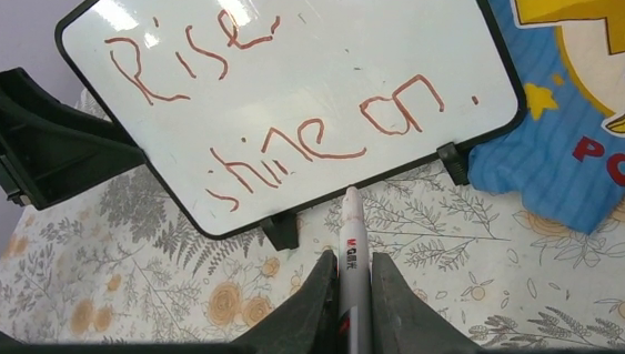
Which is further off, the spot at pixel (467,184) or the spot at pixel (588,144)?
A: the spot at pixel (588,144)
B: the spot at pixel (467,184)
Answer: B
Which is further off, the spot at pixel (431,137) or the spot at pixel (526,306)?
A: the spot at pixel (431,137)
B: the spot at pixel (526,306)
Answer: A
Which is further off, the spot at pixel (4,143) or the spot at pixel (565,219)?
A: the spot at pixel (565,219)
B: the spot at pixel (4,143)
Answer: B
